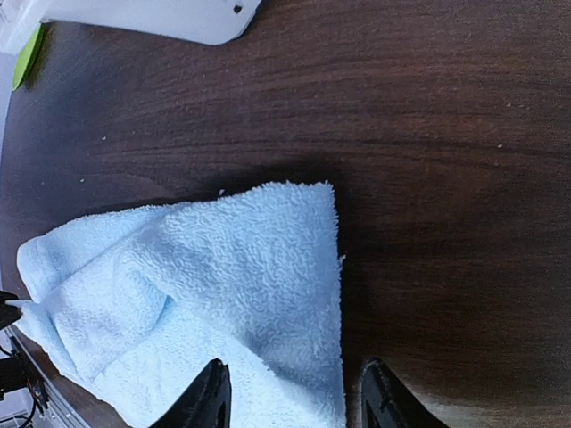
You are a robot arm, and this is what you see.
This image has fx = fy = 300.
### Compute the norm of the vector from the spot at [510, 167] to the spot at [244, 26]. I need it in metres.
0.134m.

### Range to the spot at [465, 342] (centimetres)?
9.5cm.

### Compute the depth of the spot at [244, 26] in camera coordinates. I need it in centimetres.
13.0cm.

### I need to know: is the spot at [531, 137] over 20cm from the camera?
No.

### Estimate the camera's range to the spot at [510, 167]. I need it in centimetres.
8.9cm.

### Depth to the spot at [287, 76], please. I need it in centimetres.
12.8cm.

